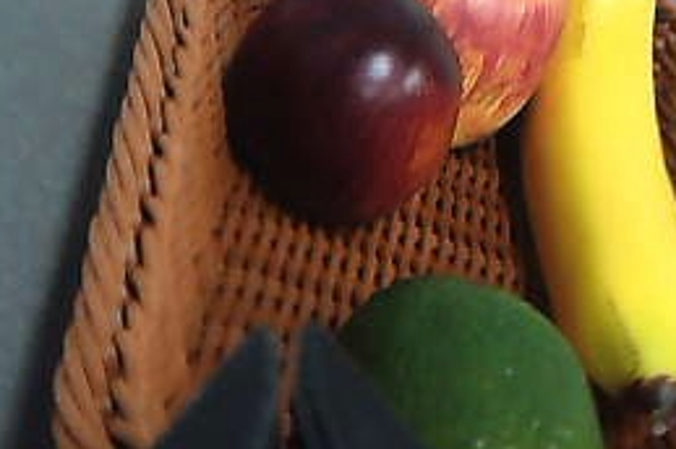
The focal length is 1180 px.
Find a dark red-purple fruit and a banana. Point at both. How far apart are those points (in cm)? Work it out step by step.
Dark red-purple fruit: pixel (340, 82), depth ≈ 29.6 cm
Banana: pixel (619, 264), depth ≈ 30.9 cm
Gap across the image ≈ 8.7 cm
Depth gap = 30.9 − 29.6 = 1.3 cm
Distance = √(gap across the image² + depth gap²) = √(8.7² + 1.3²) = 8.8 cm
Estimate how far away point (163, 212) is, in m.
0.219
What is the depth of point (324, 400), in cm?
10.3
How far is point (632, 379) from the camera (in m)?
0.292
